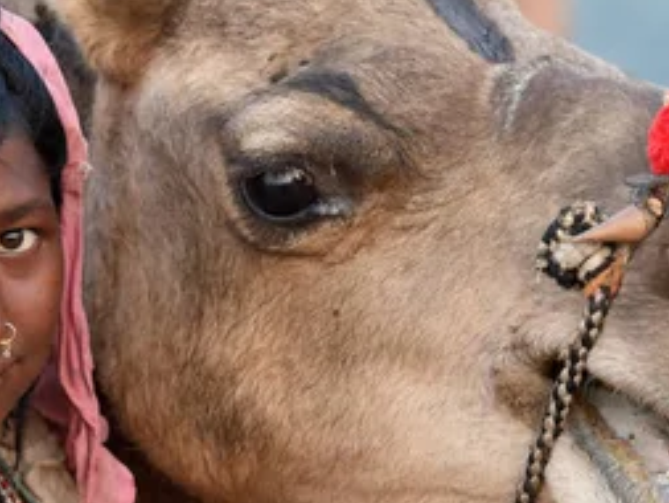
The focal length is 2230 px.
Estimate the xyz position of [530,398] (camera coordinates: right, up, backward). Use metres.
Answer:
(0.23, -0.17, -2.62)

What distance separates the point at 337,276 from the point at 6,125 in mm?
526

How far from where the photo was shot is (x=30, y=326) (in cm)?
246

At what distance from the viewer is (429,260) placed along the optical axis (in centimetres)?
274

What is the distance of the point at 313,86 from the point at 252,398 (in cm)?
41

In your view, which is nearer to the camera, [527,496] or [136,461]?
[527,496]

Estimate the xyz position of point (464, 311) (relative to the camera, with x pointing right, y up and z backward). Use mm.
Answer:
(155, -72, -2696)

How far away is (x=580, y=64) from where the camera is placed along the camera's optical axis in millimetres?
2827

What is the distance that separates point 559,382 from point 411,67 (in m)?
0.48

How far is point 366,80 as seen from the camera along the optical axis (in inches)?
109

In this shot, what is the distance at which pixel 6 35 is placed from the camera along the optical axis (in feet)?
8.36

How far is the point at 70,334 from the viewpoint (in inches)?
108

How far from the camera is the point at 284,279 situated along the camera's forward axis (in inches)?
111

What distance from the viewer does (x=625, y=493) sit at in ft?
8.21

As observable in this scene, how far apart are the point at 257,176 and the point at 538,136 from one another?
35 centimetres

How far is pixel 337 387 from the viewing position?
2.80 meters

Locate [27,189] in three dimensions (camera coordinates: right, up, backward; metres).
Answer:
(-0.34, 0.07, -2.44)

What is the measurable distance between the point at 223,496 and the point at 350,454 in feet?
0.83

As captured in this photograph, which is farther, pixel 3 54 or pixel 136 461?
pixel 136 461

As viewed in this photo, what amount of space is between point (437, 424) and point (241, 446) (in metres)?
0.30
